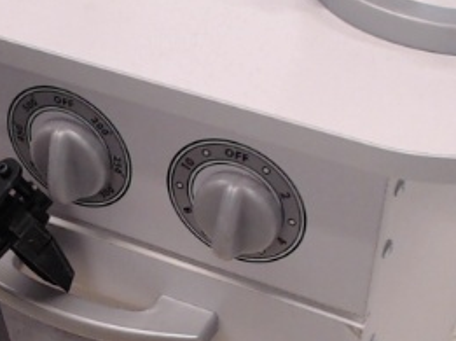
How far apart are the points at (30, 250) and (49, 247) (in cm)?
1.0
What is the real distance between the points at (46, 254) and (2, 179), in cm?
4.0
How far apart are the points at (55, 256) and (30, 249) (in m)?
0.015
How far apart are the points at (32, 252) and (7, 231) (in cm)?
1.4
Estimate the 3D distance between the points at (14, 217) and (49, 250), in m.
0.023
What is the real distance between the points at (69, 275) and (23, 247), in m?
0.035
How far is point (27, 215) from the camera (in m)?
0.441
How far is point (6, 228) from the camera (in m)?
0.448
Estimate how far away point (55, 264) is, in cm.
46.4
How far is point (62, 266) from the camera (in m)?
0.467
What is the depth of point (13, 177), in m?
0.433
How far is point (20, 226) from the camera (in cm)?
44.1
